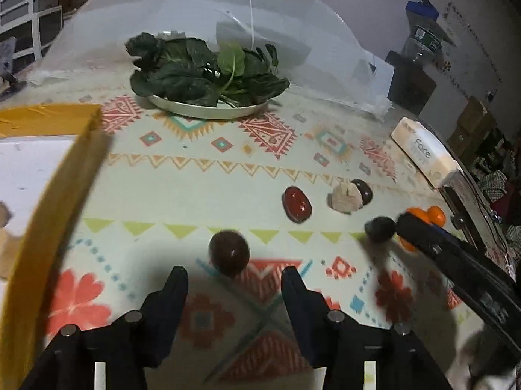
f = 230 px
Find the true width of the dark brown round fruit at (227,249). approximately 2.7 centimeters
